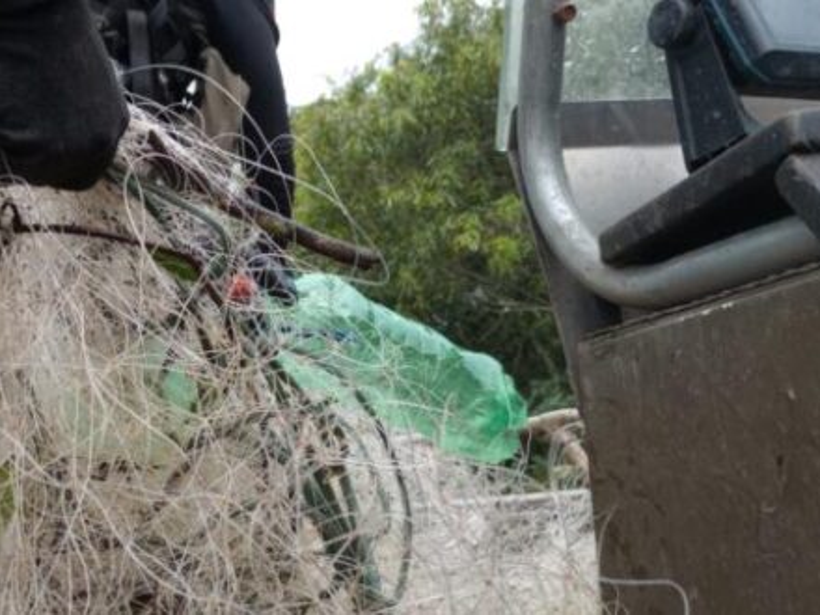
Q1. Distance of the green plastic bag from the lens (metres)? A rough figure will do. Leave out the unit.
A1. 3.0

